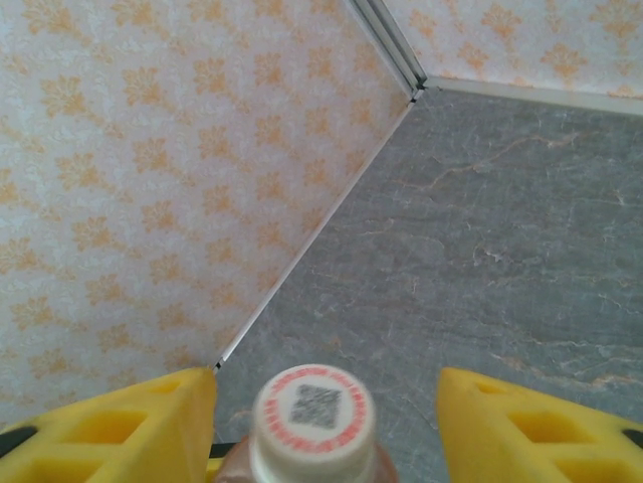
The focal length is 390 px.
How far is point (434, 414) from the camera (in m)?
0.432
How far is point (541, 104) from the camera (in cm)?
54.0
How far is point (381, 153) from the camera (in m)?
0.689
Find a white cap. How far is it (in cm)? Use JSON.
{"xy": [313, 413], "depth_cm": 9.5}
